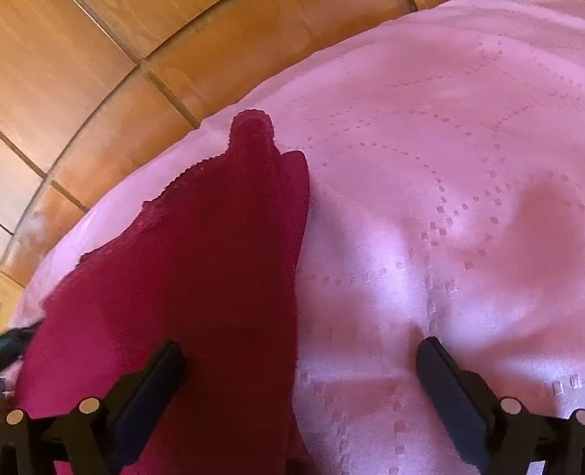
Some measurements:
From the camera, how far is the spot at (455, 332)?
Its depth is about 10.4 cm.

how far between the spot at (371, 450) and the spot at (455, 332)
~5.8 cm

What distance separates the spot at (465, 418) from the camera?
It's about 6.6 cm away.

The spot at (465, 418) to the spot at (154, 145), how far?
Straight line: 54.4 cm.

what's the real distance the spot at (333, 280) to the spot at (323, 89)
I'd say 19.9 cm.

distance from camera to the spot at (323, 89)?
Depth: 26.4 cm.

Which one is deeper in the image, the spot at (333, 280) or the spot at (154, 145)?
The spot at (154, 145) sits farther back.

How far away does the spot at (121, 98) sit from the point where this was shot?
It's roughly 39.2 cm from the lens.

